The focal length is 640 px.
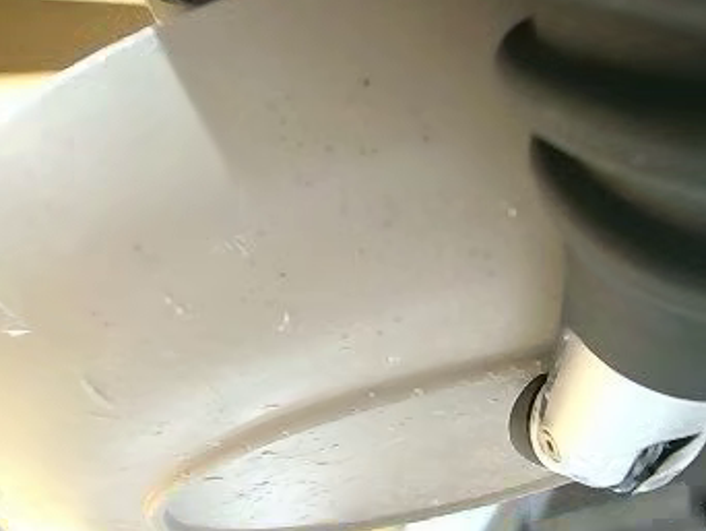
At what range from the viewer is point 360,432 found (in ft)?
0.526

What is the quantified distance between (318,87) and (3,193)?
44mm

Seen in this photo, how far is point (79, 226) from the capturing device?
0.289 ft

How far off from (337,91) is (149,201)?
2.8 cm

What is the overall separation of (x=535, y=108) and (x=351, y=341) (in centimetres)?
4.4

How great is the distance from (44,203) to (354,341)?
0.149 ft

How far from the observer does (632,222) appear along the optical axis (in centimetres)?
7.1

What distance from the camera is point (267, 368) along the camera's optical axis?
99 mm

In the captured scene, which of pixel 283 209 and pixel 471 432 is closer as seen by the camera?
pixel 283 209

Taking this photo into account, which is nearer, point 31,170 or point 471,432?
point 31,170

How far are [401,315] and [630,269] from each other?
33 mm

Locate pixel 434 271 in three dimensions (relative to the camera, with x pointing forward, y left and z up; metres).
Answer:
(0.088, -0.011, -0.001)

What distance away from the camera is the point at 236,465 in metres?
0.163

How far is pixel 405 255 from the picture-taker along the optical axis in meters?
0.088

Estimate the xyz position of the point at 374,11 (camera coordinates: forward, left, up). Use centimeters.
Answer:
(7.2, -0.2, 2.7)

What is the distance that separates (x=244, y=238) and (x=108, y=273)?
20mm

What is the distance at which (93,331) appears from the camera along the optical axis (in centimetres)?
9.8

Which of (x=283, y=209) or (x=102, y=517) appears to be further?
(x=102, y=517)

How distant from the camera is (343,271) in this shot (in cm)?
9.0

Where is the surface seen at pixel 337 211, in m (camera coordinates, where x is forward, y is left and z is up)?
(0.086, 0.002, 0.007)

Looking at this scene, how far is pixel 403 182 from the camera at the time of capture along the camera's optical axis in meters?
0.082
